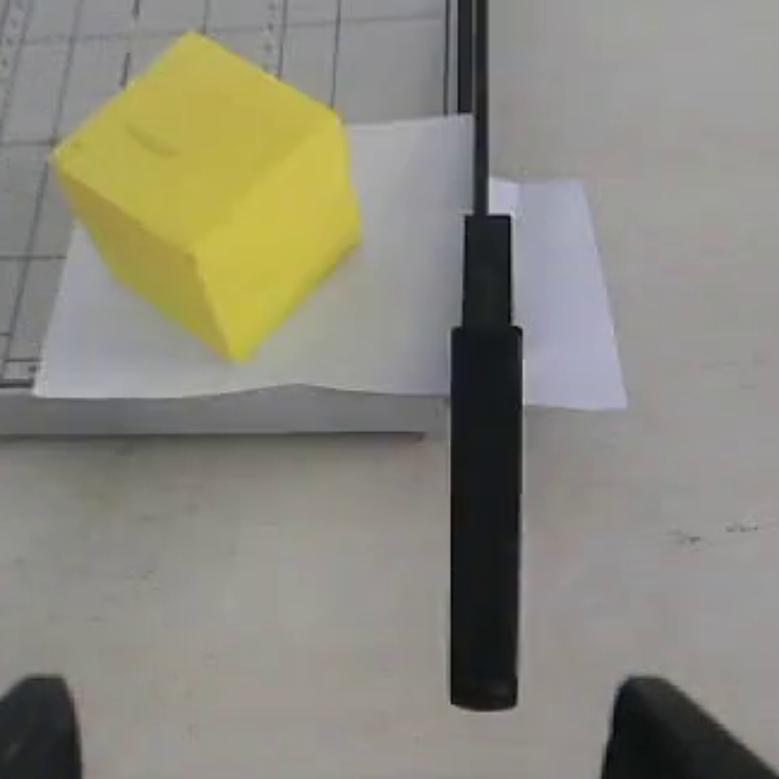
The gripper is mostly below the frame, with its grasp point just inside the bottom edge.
Q1. Based on this wrist cam shot, is the yellow cube left of where the TCP is now?
A1. yes

Q2. How much does the wrist need to advance for the fingertips to be even with the paper at x=372, y=327? Tell me briefly.
A2. I'd say 25.7cm.

Q3. Which way should the end effector shift to line up with the paper at x=372, y=327, left or right? Tell me briefly.
A3. Right, that's it.

Q4. How far should I advance the hand so its fingertips are level with the yellow cube? Tell me briefly.
A4. That'd be 22.9cm.

